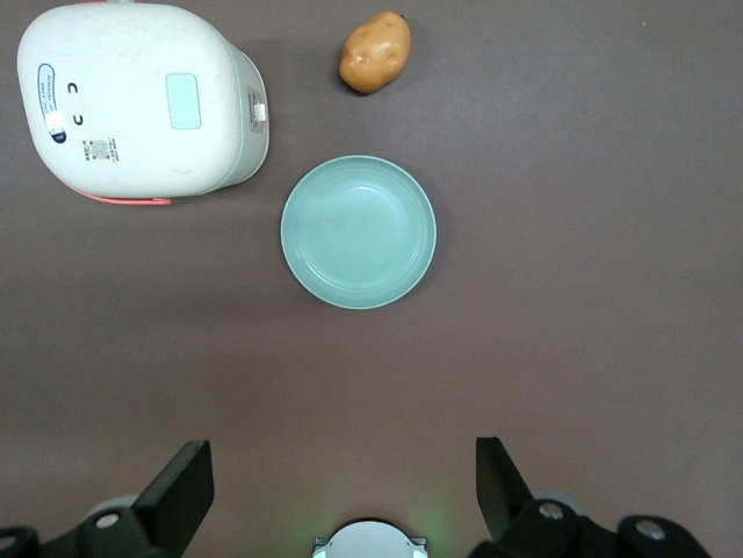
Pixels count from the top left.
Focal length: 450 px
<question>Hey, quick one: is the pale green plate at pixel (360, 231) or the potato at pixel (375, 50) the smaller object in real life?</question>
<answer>The potato</answer>
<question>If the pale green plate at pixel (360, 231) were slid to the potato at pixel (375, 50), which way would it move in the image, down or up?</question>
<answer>Up</answer>
